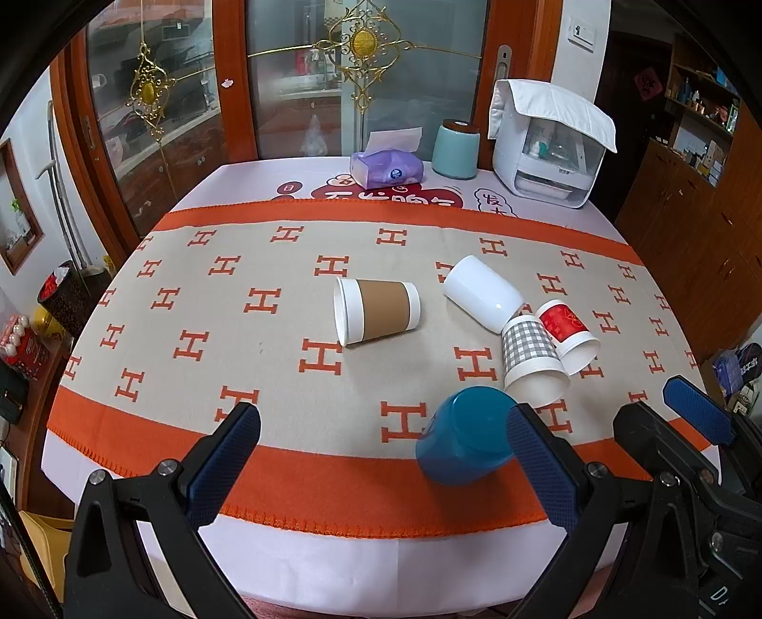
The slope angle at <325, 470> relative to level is 0 degrees.
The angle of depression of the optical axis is 49 degrees.
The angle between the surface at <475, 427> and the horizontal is 4 degrees.
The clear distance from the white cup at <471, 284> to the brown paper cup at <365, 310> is 5.0 cm.
